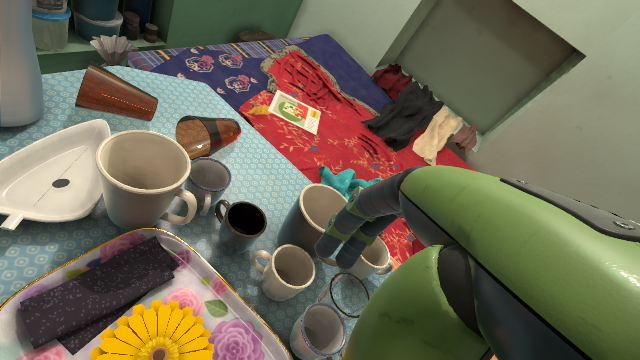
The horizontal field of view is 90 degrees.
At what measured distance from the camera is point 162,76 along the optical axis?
0.564 meters

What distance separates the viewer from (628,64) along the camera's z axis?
1131mm

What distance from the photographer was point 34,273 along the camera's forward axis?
0.982 feet

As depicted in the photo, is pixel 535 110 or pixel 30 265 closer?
pixel 30 265

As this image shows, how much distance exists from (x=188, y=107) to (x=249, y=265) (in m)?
0.300

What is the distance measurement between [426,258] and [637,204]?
5.647ft

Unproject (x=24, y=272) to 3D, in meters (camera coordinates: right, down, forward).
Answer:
(-0.273, 0.086, 0.296)

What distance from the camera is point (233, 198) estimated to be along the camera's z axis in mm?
466

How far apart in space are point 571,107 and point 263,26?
136.4 cm

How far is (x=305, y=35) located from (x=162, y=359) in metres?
1.698

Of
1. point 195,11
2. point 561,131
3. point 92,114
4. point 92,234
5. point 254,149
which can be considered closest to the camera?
point 92,234

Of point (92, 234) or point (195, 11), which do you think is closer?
point (92, 234)

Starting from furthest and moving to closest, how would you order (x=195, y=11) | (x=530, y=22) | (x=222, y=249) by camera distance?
(x=530, y=22), (x=195, y=11), (x=222, y=249)

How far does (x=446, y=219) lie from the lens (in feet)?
0.280

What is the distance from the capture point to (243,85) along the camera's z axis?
1.053 metres

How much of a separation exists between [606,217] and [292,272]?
38.1cm

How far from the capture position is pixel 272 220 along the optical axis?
47.5 cm

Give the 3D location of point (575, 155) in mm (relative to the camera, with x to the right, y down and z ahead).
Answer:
(1048, -100, 1313)

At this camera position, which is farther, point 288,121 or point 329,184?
point 288,121

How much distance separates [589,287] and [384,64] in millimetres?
1772

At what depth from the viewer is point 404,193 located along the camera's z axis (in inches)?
4.48

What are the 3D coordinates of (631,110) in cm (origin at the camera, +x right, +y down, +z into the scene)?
(114.2, -25.5, 117.4)

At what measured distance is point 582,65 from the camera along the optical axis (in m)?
1.193
